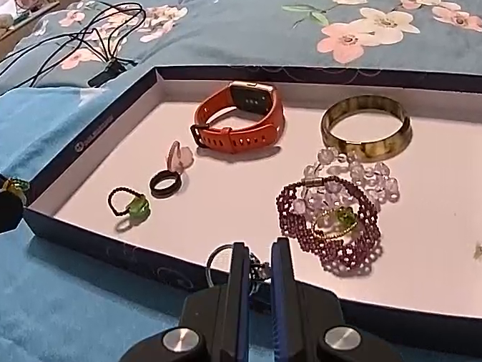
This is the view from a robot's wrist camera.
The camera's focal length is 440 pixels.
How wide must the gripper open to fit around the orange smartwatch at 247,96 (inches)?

Around 2.8 in.

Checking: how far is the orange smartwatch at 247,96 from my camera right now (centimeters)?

Around 33.8 cm.

